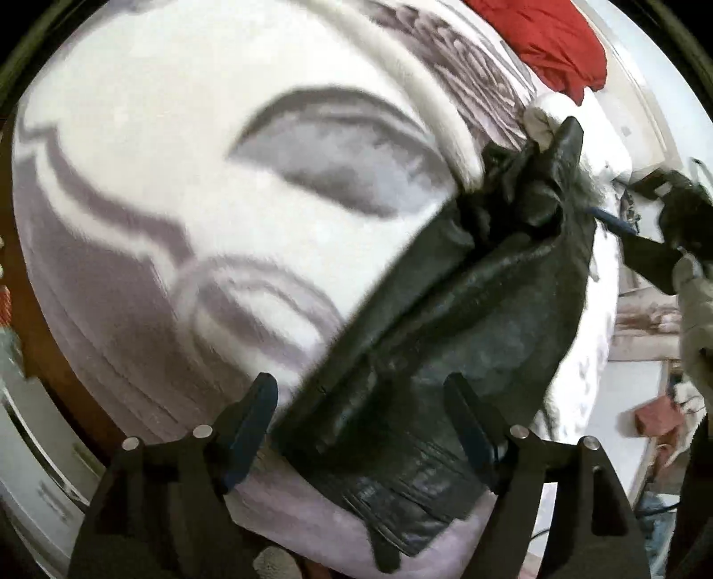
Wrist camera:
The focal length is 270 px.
1. How far from the camera would you say the spot at pixel column 135, row 303 is?
0.118 meters
2. Estimate depth: the spot at pixel column 190, row 483.
0.047 meters
3. Is the black leather jacket at column 451, row 320 or is the spot at pixel column 518, row 456 the farther one from the camera?
the black leather jacket at column 451, row 320
4. How far into the scene is the spot at pixel column 450, row 168, counting from the camera?
0.218 meters
5. What's the camera's distance to the spot at pixel column 125, row 299?
0.115 meters
6. Is distance camera to the spot at pixel column 221, row 137 smaller than 0.074 meters? Yes or no?
no
7. Along the viewing direction, how far away is the spot at pixel column 153, row 228?
0.123 meters
